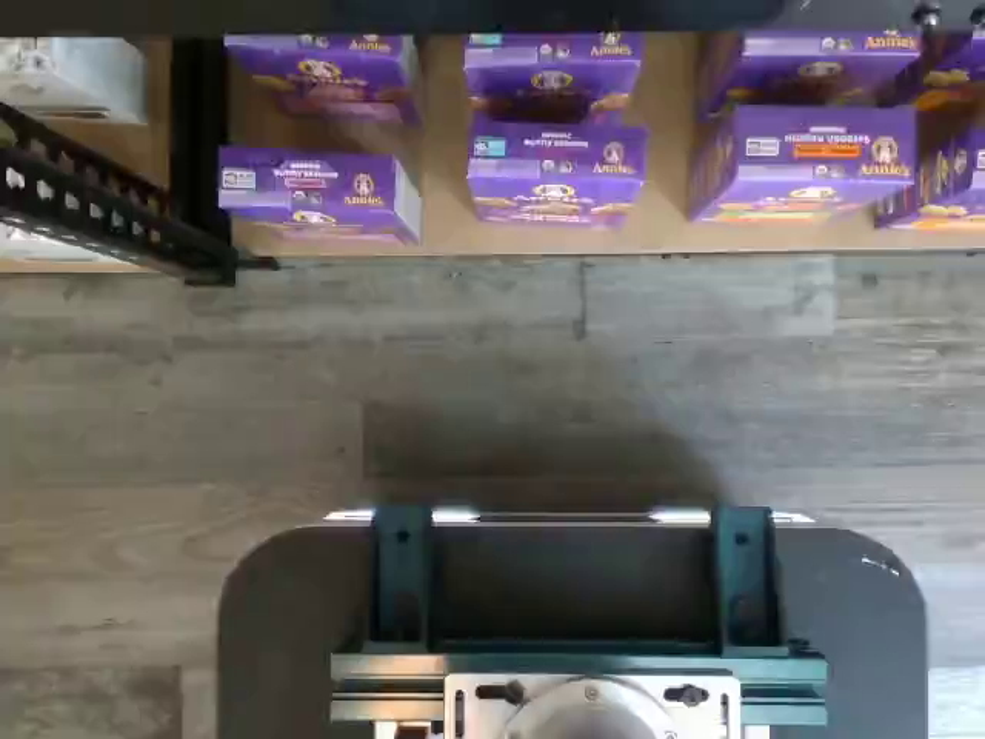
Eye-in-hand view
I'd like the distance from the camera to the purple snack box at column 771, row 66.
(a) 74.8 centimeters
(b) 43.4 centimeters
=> a
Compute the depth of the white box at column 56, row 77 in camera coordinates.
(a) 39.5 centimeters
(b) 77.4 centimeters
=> b
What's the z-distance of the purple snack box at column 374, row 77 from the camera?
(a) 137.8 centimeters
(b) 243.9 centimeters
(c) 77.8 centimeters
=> c
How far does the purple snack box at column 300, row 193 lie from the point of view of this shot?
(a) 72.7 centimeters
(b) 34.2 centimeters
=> a
